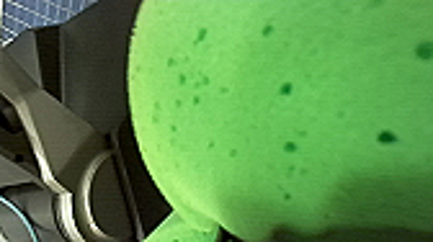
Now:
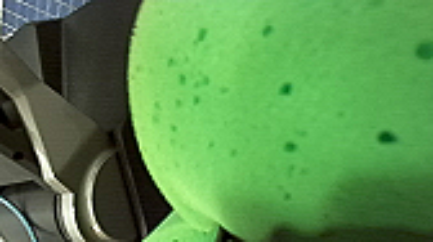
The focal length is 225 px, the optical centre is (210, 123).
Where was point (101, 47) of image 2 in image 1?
[99, 52]
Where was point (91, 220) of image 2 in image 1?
[88, 218]
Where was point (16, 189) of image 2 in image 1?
[17, 189]
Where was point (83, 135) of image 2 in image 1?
[79, 137]
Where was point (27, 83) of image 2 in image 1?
[26, 90]
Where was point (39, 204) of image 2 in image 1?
[39, 204]
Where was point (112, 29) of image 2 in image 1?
[109, 35]
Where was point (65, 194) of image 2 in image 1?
[63, 194]
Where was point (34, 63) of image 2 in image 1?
[34, 67]
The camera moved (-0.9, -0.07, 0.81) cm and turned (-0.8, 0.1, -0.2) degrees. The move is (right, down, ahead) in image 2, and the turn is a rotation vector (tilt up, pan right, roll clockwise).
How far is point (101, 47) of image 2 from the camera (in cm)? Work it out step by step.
Match in image 1: (99, 52)
Lens distortion: small
With the camera's turn undone = (99, 52) rotated by (0.8, -0.1, 0.2) degrees = (98, 48)
Parallax in x = 98 − 101 = -3 px, too small to triangulate
Depth ≈ 35.2 cm
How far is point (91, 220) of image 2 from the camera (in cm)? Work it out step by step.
Match in image 1: (88, 218)
Lens distortion: small
With the camera's turn undone = (88, 218) rotated by (0.8, -0.1, 0.2) degrees = (88, 214)
Parallax in y = 214 − 220 = -6 px, too small to triangulate
Depth ≈ 21.7 cm
